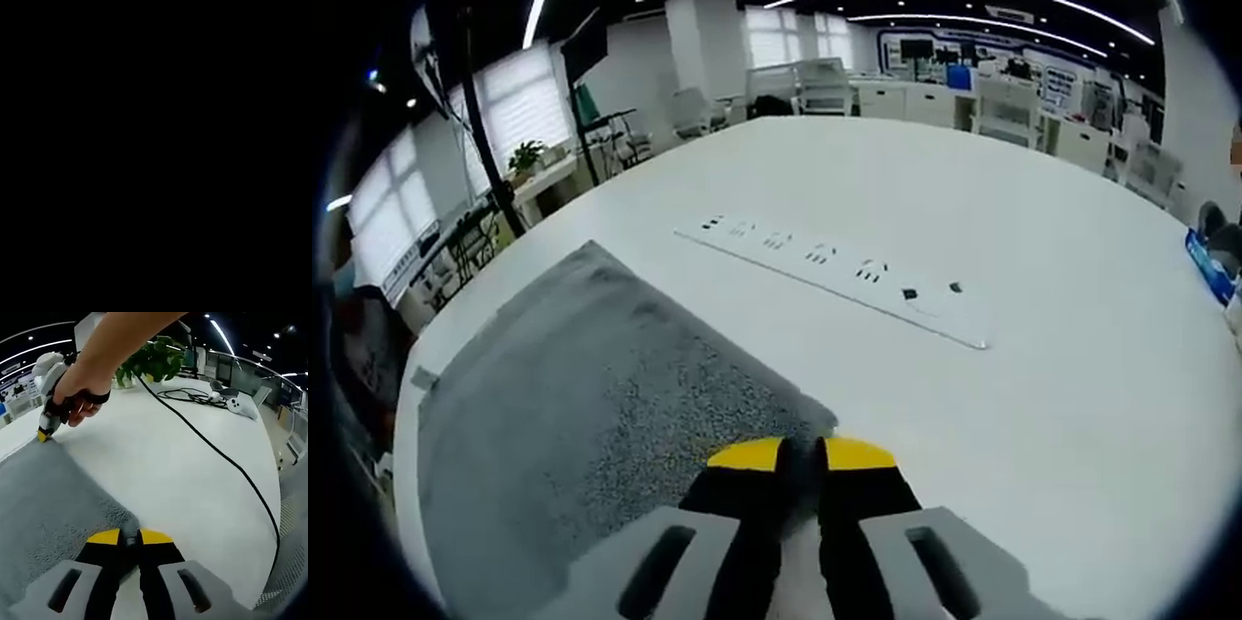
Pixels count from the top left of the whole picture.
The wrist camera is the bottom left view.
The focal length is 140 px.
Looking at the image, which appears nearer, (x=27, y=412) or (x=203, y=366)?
(x=27, y=412)

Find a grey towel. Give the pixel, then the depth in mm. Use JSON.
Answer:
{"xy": [24, 511], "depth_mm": 108}

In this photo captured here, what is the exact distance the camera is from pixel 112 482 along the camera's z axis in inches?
6.64

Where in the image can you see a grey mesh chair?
[306, 524]

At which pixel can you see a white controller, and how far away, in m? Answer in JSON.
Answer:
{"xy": [236, 408], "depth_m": 0.413}

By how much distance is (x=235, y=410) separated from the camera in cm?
41.5

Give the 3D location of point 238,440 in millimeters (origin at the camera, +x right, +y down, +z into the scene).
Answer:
(200, -59, 270)

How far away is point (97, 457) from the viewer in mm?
206

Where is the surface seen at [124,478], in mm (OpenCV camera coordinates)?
(-38, 16, 175)

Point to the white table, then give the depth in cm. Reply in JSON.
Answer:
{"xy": [178, 466], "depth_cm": 19.6}

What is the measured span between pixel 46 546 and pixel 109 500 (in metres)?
0.090

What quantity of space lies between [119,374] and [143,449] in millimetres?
506

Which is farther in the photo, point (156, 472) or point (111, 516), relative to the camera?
point (156, 472)

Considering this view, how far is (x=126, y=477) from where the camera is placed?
17.6 centimetres

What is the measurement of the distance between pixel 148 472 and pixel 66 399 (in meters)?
0.189

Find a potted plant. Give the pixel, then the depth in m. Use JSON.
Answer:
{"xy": [156, 360], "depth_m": 0.457}

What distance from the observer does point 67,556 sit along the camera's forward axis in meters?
0.085

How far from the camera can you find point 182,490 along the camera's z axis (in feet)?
0.539

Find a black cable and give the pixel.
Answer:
(219, 453)

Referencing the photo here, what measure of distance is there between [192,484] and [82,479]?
145mm

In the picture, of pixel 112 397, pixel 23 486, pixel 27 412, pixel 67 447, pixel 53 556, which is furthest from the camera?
pixel 27 412

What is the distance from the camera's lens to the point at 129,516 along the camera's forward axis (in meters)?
0.127

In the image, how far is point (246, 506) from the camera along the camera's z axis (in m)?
0.145
